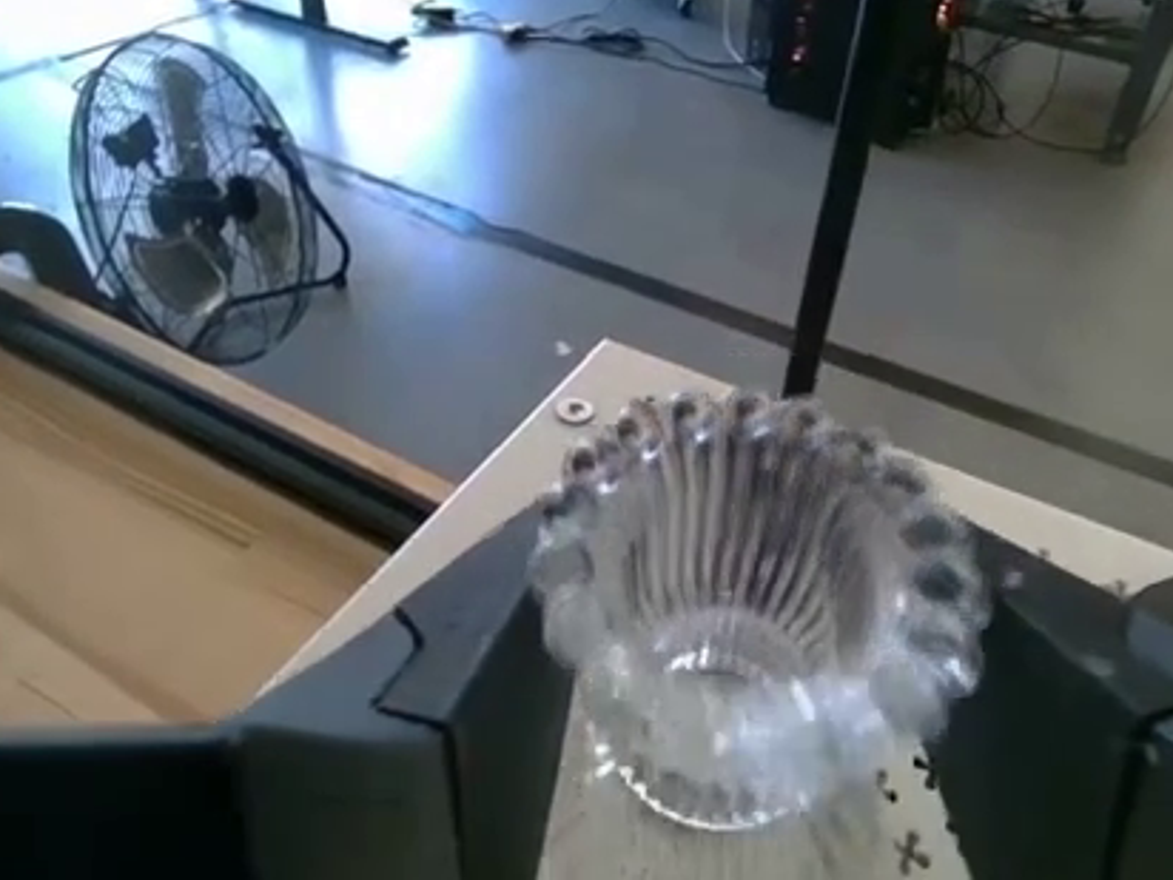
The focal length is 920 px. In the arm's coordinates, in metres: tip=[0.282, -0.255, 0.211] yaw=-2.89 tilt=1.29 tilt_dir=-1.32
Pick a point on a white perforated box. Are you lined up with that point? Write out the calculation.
White perforated box: at (847, 833)
Spot straight below the gripper: below the image
Gap right in the image: about 0.021 m
Gap up in the image: about -0.004 m
Image right, in the arm's axes = (cos(yaw), sin(yaw)) = (cos(-2.89), sin(-2.89)) = (-0.969, -0.249)
Image up, in the arm's axes = (-sin(yaw), cos(yaw)) = (0.249, -0.969)
Move = gap right * image right + gap up * image up = 0.021 * (-0.969, -0.249) + (-0.004) * (0.249, -0.969) = (-0.021, -0.001) m
Target = tip + move = (0.282, -0.255) + (-0.021, -0.001) = (0.261, -0.256) m
Length of the move = sqrt((-0.021)^2 + (-0.001)^2) = 0.021 m
Lined up (within 0.02 m)? 0.021 >= 0.02, so no
